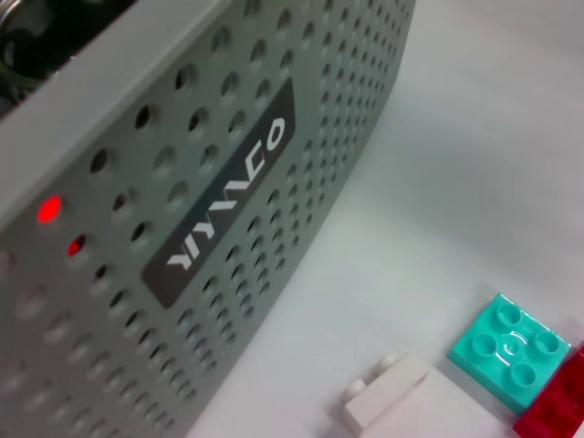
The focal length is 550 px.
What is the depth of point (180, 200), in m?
0.108
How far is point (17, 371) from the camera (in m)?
0.088
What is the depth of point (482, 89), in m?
0.278
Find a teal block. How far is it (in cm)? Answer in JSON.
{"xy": [508, 349], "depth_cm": 20.2}
